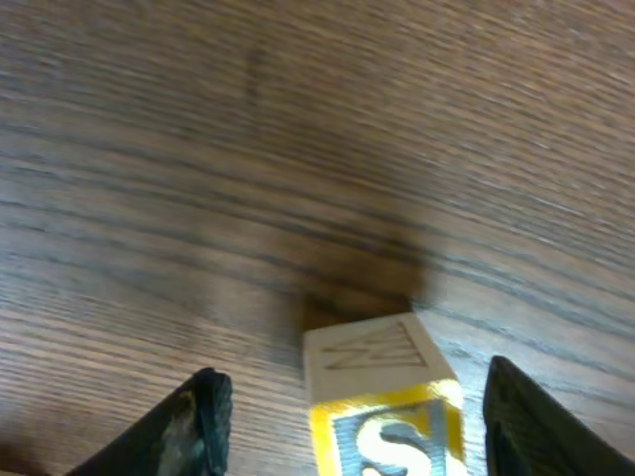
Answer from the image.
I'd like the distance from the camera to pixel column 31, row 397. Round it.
about 11 centimeters

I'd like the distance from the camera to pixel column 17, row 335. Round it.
about 11 centimeters

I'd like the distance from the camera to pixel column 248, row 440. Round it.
about 12 centimeters

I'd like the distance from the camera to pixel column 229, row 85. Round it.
about 10 centimeters

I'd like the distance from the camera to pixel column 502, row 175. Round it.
about 10 centimeters

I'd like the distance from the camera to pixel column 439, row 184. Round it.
about 10 centimeters

